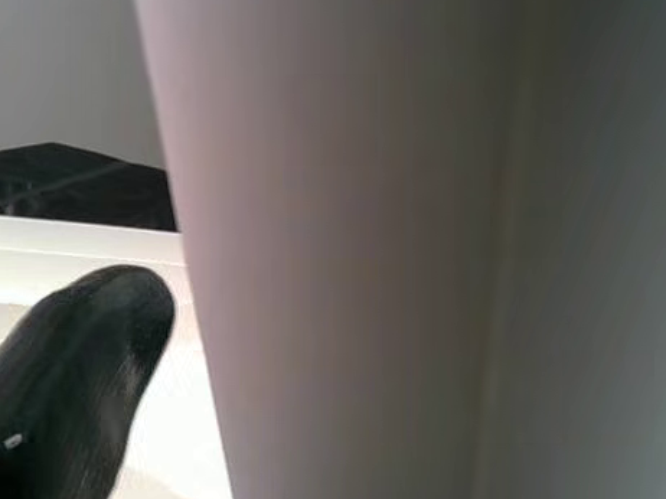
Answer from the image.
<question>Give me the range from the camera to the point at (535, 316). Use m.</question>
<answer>0.056 m.</answer>
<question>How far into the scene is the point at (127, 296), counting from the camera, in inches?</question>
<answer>3.2 in.</answer>
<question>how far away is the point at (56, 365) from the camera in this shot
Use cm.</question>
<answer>6.4 cm.</answer>
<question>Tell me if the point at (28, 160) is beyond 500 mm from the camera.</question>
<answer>Yes.</answer>
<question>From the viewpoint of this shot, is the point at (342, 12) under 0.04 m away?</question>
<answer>No.</answer>
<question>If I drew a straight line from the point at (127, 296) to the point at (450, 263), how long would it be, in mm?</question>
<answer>48 mm.</answer>
